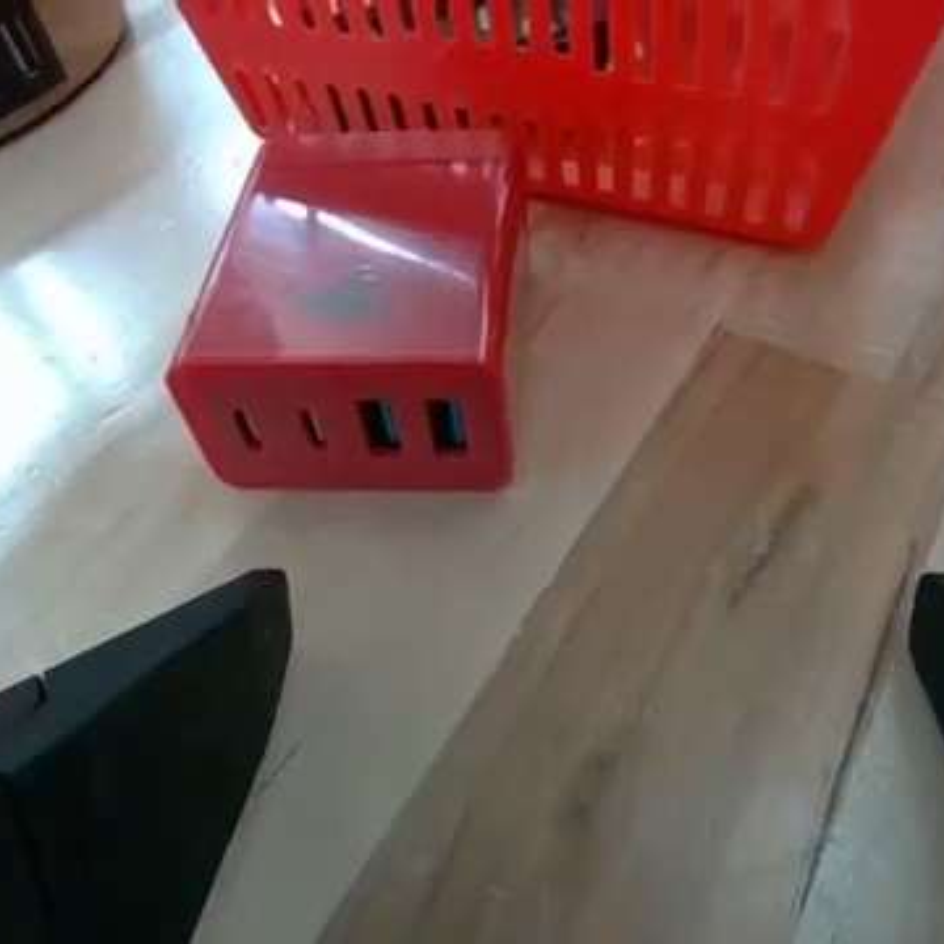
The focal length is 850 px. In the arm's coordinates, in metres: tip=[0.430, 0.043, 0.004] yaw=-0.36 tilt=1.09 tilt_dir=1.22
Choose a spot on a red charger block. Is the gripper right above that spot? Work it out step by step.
Red charger block: pixel (355, 313)
Going straight down, the gripper lands at: (599, 627)
Offset right in the picture ≈ -0.031 m
Offset up in the picture ≈ 0.028 m
Picture right, in the arm's axes = (cos(yaw), sin(yaw)) = (cos(-0.36), sin(-0.36)) = (0.936, -0.352)
Picture up, in the arm's axes = (-sin(yaw), cos(yaw)) = (0.352, 0.936)
Move = offset right * picture right + offset up * picture up = -0.031 * (0.936, -0.352) + 0.028 * (0.352, 0.936) = (-0.019, 0.037) m
New position = tip + move = (0.430, 0.043) + (-0.019, 0.037) = (0.411, 0.080) m
Length of the move = sqrt((-0.019)^2 + 0.037^2) = 0.042 m
Lined up (within 0.02 m)? 0.042 >= 0.02, so no
